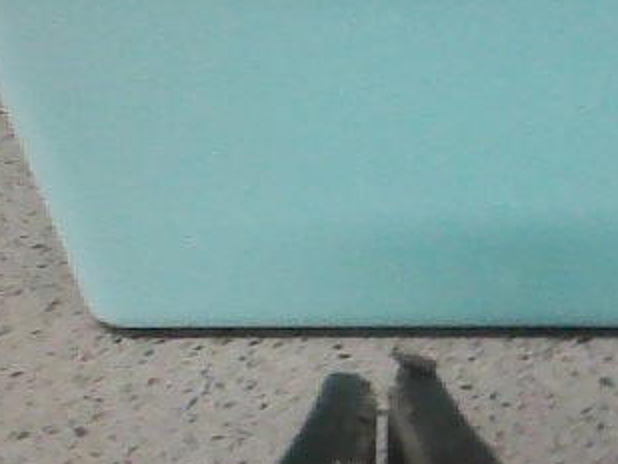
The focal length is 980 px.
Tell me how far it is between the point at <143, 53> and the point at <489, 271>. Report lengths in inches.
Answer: Around 3.0 inches, point to point.
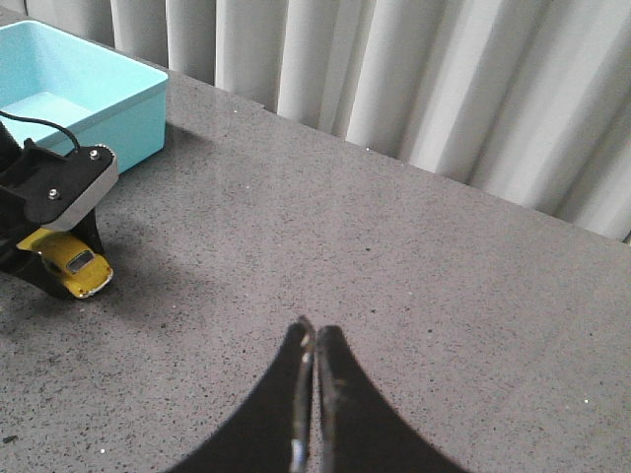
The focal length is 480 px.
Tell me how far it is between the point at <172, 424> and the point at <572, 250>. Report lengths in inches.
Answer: Around 20.0 inches, point to point.
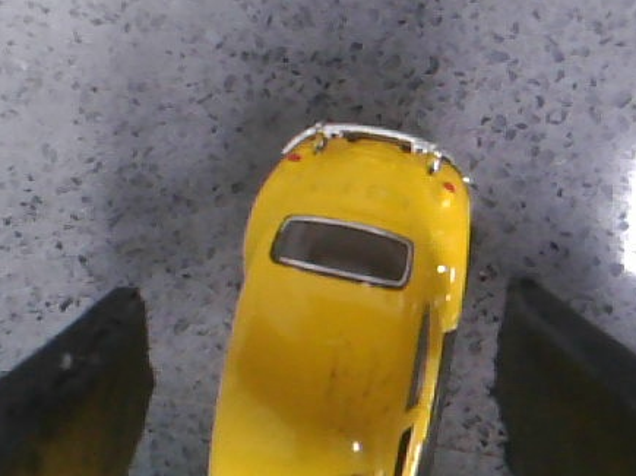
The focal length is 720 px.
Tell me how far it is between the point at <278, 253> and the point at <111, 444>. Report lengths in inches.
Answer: Around 1.6 inches, point to point.
